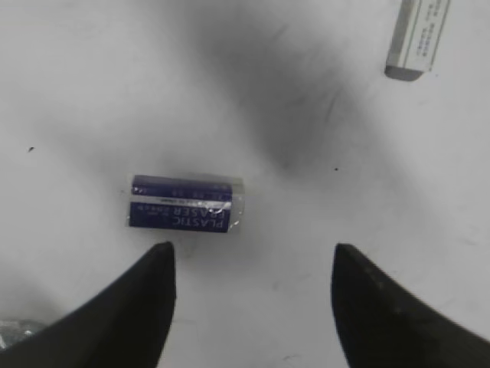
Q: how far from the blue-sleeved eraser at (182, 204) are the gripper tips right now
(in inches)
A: 2.1
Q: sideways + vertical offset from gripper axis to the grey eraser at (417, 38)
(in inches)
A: right 2.7, up 2.6
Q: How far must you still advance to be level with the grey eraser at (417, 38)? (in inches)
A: 2.5
